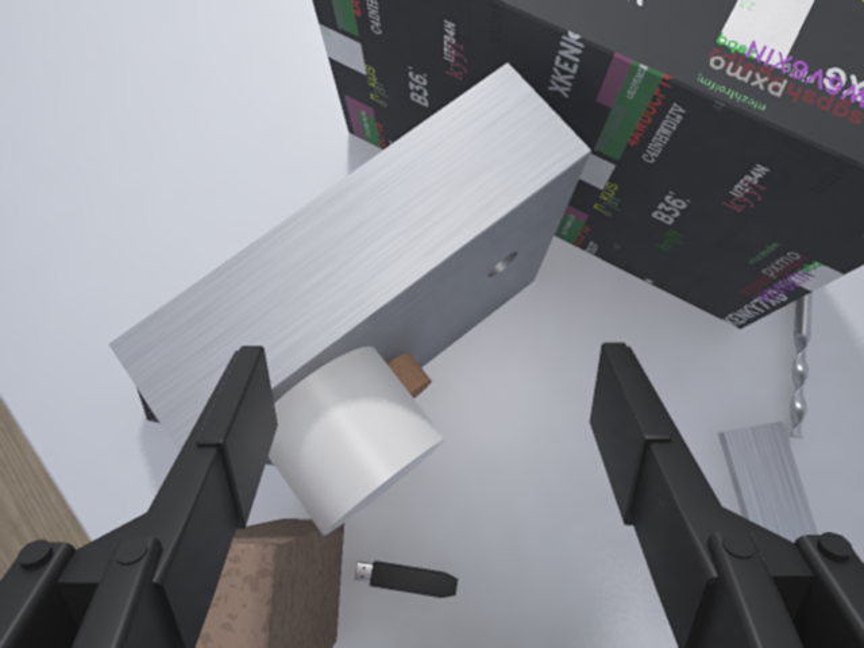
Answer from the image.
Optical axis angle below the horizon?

76 deg

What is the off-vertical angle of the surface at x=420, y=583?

90 deg

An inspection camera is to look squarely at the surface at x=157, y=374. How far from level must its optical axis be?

90 deg

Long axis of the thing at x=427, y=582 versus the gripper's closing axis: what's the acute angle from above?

9 deg

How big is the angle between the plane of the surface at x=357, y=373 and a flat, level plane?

38 deg

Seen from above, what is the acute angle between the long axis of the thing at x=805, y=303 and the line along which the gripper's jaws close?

78 deg

